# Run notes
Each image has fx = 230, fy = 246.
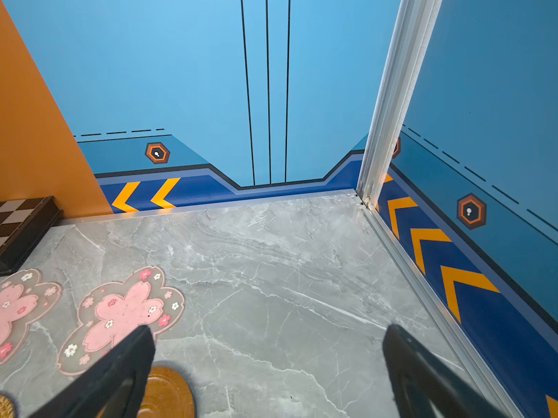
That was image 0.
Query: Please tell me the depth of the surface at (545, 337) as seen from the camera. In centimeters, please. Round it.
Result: 27 centimeters.
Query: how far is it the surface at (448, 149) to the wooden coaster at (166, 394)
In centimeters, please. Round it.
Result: 48 centimeters.
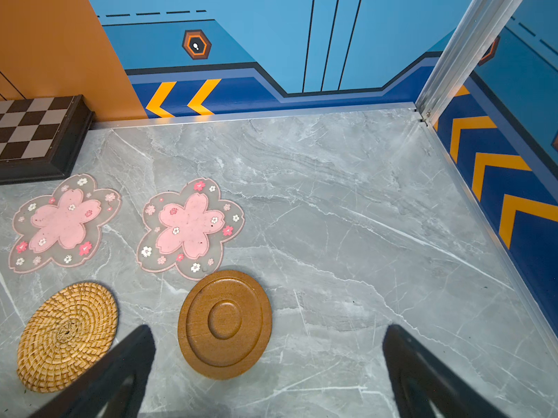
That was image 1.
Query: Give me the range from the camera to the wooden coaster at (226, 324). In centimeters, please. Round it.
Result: 28 centimeters.
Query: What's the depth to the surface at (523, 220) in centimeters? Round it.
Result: 37 centimeters.
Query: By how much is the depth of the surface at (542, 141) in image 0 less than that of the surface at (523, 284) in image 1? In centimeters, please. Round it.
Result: 11 centimeters.
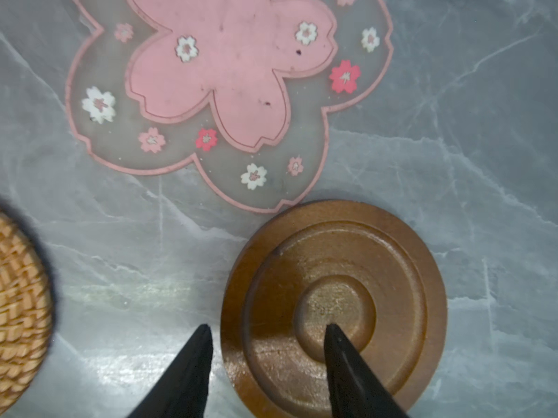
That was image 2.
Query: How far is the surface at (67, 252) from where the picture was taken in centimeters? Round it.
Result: 10 centimeters.
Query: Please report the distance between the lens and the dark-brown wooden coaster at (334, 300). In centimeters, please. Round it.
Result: 12 centimeters.
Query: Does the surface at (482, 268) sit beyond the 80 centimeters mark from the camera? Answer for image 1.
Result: No.
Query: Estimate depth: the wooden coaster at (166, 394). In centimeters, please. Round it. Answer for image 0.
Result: 26 centimeters.
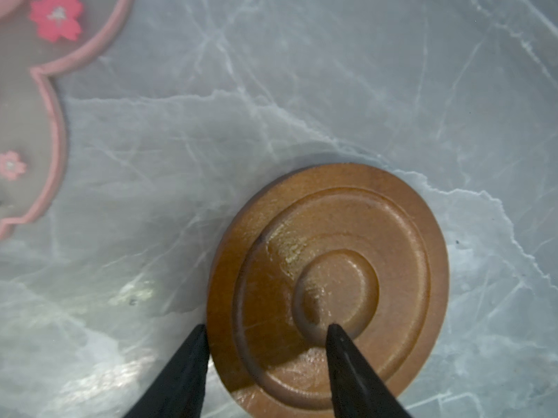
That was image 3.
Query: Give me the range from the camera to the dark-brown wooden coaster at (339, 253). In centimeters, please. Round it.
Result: 10 centimeters.
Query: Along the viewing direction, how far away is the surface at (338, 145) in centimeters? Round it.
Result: 10 centimeters.
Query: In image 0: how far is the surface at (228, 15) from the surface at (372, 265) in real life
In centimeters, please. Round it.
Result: 43 centimeters.
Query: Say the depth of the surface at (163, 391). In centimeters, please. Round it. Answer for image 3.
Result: 6 centimeters.
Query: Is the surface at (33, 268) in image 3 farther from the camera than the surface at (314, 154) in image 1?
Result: No.
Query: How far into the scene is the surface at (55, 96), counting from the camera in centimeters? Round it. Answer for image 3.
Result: 7 centimeters.
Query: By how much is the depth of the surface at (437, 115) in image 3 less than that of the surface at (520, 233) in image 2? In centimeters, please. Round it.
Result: 2 centimeters.
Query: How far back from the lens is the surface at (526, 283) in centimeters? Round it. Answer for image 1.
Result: 37 centimeters.
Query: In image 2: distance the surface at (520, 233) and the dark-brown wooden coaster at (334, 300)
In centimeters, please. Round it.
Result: 11 centimeters.
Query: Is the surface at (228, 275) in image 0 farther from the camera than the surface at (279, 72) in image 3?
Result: Yes.
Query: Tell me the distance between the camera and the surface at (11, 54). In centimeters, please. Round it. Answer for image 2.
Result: 10 centimeters.
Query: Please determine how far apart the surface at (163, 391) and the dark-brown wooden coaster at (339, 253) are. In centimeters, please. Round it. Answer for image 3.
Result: 7 centimeters.
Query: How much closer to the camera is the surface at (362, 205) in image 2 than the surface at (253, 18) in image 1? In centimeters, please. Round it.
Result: 24 centimeters.
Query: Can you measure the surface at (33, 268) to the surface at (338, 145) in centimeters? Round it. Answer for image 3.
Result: 12 centimeters.
